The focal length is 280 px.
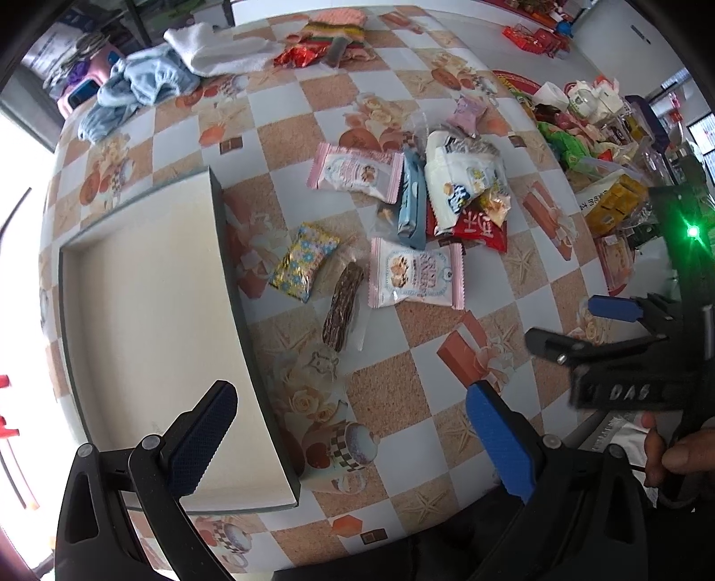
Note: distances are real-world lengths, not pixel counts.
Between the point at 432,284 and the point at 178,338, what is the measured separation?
0.720 ft

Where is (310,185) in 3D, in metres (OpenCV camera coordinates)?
(-0.035, -0.104, 0.222)

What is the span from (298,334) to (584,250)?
1.187 ft

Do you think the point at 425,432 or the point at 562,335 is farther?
the point at 425,432

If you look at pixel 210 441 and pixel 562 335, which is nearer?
pixel 210 441

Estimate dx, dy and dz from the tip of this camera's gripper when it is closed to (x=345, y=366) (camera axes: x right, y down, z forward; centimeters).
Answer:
(-0.4, 1.6, 8.9)

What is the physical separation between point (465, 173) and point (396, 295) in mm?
119

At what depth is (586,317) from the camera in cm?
24.8

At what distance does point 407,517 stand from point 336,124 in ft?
1.34

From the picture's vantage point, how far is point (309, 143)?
0.24 metres

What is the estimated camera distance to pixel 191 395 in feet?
0.65

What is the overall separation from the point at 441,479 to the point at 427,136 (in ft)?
1.13

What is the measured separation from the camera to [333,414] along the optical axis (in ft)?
0.70

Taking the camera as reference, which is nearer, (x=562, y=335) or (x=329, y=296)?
(x=562, y=335)

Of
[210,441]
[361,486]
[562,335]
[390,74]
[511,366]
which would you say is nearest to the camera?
[210,441]

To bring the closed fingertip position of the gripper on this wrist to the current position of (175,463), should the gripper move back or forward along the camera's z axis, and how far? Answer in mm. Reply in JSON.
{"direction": "back", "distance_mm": 72}

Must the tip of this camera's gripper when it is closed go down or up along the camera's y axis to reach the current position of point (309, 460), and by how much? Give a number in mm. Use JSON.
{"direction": "down", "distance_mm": 100}

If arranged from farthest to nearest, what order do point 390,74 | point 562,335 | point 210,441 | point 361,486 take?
point 390,74 → point 361,486 → point 562,335 → point 210,441

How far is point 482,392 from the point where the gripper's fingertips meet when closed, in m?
0.06

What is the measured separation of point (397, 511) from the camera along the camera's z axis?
0.684 ft

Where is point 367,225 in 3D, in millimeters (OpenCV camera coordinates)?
(14, -69, 234)

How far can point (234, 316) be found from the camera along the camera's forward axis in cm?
18.3

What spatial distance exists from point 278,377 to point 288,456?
69 mm

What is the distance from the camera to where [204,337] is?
0.673 ft

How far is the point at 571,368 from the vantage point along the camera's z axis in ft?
0.35

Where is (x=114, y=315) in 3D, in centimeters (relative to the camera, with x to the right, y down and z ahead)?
(-23.1, 1.0, 19.4)

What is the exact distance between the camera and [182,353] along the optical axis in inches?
7.91
